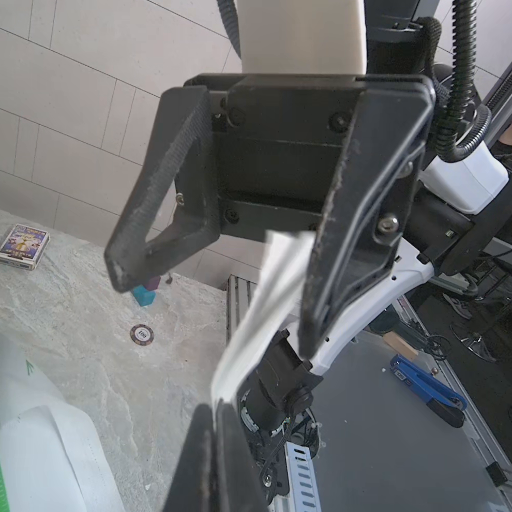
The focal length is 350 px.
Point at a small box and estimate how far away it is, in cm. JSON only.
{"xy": [20, 252], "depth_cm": 59.6}
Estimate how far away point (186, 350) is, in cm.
58.7
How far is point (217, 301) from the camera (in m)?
0.71
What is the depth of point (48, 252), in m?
0.64
